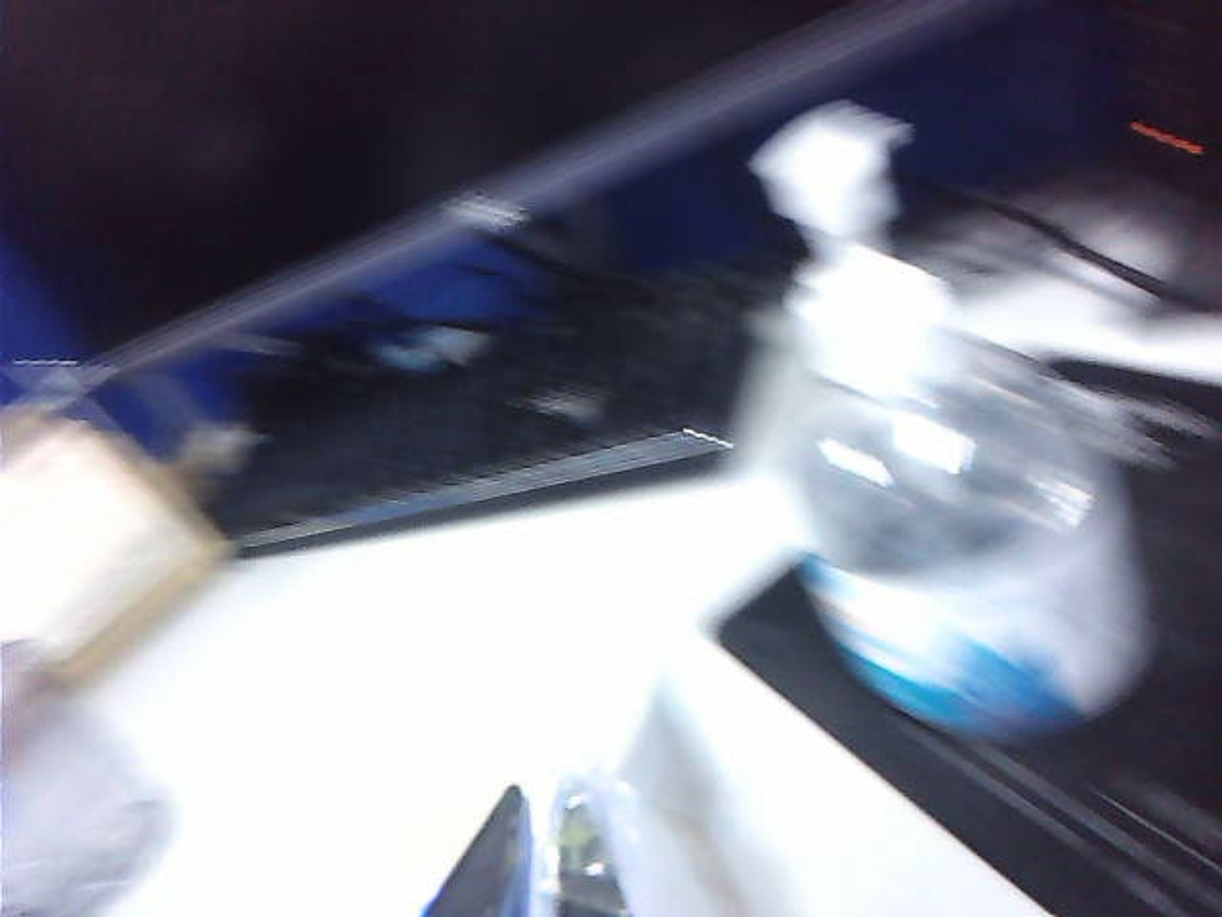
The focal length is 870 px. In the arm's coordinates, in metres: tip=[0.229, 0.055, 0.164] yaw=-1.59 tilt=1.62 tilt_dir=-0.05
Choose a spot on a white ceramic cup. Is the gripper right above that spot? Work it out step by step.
White ceramic cup: at (69, 812)
Where the gripper would land: below the picture
Error right in the picture ≈ -0.352 m
Error up in the picture ≈ 0.218 m
Picture right, in the arm's axes = (cos(yaw), sin(yaw)) = (cos(-1.59), sin(-1.59)) = (-0.019, -1.000)
Picture up, in the arm's axes = (-sin(yaw), cos(yaw)) = (1.000, -0.019)
Move = error right × picture right + error up × picture up = -0.352 × (-0.019, -1.000) + 0.218 × (1.000, -0.019) = (0.225, 0.348) m
Target = tip + move = (0.229, 0.055) + (0.225, 0.348) = (0.454, 0.403) m
Length of the move = √(0.225² + 0.348²) = 0.414 m
Lined up (within 0.02 m)? 0.414 ≥ 0.02, so no
